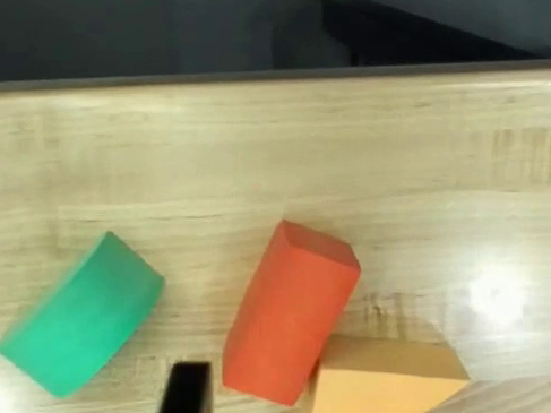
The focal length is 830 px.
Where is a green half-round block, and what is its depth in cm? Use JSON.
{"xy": [86, 313], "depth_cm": 36.1}
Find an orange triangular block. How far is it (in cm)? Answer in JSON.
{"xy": [366, 411], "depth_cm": 39.1}
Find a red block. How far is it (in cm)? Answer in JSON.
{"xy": [293, 317], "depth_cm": 36.5}
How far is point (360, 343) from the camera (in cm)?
41.1
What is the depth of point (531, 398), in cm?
43.8
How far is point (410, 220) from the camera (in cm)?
39.8
